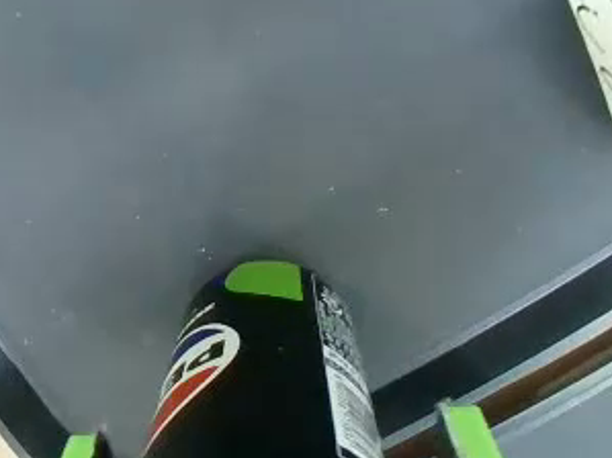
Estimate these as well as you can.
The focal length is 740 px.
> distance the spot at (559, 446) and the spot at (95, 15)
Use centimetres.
That's roughly 20.8 cm.
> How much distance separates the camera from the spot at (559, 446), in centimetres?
It's roughly 24.5 cm from the lens.
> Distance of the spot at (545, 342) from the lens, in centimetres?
Estimated at 23.2 cm.
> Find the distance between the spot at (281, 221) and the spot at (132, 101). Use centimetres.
Roughly 5.6 cm.
